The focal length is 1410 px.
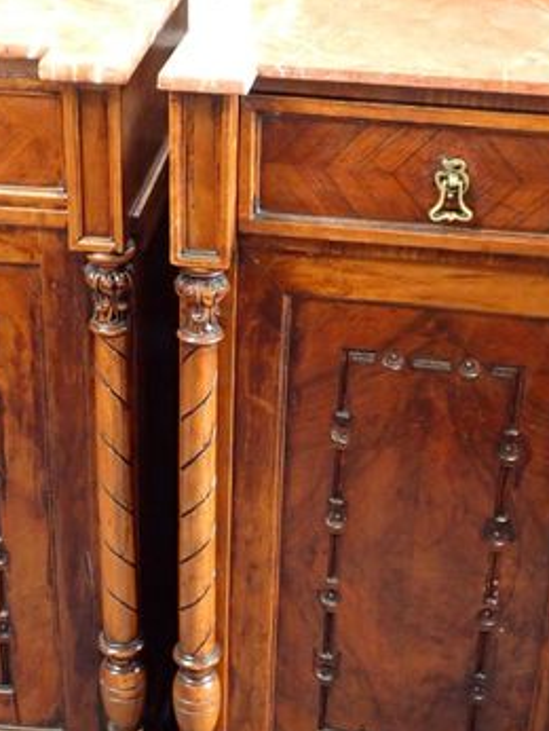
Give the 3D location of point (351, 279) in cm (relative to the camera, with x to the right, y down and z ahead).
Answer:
(8, -9, 147)

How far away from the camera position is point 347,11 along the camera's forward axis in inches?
58.9

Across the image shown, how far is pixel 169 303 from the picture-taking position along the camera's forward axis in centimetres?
179

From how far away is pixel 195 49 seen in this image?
1.36 meters

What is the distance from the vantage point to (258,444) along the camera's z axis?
1.57 metres

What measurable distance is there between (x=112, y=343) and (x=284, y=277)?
19 centimetres

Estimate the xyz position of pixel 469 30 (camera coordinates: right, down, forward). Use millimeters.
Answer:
(196, -337, 1441)

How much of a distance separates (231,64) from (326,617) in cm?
67

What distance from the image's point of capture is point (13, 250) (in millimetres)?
1502

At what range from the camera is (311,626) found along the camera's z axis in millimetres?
1663

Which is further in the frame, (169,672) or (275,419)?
(169,672)

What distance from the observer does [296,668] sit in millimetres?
1688

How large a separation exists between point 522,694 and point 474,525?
0.23m

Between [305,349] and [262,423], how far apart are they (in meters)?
0.10

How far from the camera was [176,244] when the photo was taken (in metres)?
1.40

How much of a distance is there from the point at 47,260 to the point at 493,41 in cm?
51

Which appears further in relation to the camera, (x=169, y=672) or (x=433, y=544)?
(x=169, y=672)

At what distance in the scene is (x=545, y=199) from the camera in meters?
1.38

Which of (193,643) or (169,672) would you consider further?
(169,672)

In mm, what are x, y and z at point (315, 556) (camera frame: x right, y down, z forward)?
(47, 220, 1621)

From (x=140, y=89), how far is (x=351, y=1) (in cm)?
25
